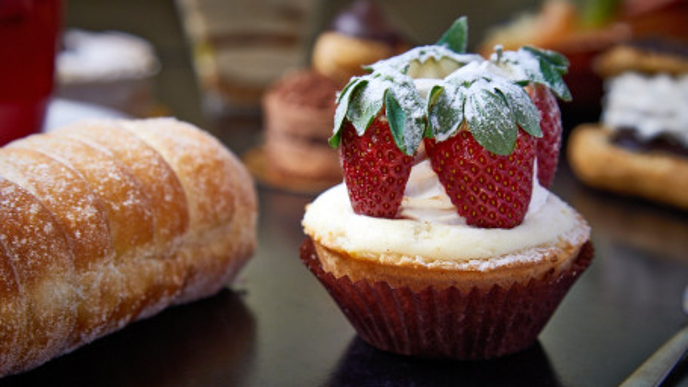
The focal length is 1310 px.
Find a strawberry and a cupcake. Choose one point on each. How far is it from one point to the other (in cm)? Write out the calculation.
Strawberry: pixel (484, 179), depth ≈ 32.0 cm
Cupcake: pixel (449, 203), depth ≈ 33.2 cm
Gap across the image ≈ 1.0 cm
Depth gap = 33.2 - 32.0 = 1.2 cm
Distance = sqrt(gap across the image^2 + depth gap^2) = sqrt(1.0^2 + 1.2^2) = 1.6 cm
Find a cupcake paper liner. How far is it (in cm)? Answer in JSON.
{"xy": [449, 313], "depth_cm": 33.1}
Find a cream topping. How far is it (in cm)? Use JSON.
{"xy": [433, 233], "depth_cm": 32.4}
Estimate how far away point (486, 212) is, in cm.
32.4
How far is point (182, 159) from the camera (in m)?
0.364
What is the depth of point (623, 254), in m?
0.441
